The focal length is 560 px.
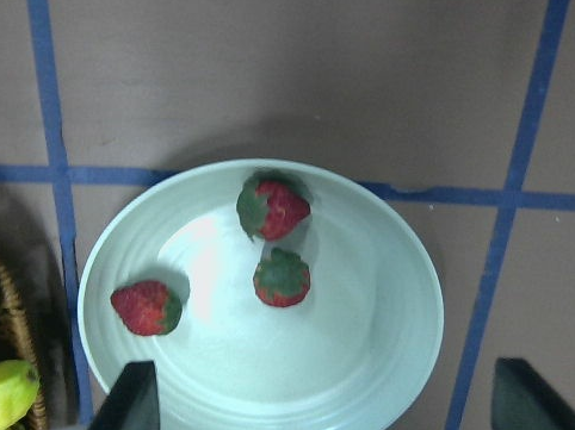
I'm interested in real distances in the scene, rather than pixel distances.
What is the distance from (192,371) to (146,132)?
0.144 meters

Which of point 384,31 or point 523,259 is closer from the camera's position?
point 384,31

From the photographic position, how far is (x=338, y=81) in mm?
276

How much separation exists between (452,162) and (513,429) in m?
0.182

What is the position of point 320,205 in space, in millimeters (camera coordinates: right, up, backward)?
(17, 5, -289)

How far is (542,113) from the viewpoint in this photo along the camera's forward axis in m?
0.281

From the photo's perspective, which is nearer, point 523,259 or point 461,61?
point 461,61

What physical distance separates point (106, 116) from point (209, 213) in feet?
0.233

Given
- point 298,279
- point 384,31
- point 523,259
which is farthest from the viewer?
point 523,259

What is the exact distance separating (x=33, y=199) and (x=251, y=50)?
0.141 m

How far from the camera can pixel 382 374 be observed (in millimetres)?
324

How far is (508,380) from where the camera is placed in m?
0.133

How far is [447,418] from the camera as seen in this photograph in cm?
35.3

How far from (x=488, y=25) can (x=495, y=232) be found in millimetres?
108

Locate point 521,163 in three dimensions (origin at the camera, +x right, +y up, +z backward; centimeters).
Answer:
(12.1, 2.6, -29.0)

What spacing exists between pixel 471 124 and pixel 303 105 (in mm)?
85

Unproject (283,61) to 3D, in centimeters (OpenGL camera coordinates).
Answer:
(-0.2, 7.4, -27.3)

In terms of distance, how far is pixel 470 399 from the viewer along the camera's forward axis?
0.347m

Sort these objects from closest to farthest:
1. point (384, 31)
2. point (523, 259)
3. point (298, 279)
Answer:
point (384, 31)
point (298, 279)
point (523, 259)

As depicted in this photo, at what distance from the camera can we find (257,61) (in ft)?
0.896

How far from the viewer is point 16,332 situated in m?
0.288

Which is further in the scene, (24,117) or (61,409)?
(61,409)

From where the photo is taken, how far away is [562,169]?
29.1 cm
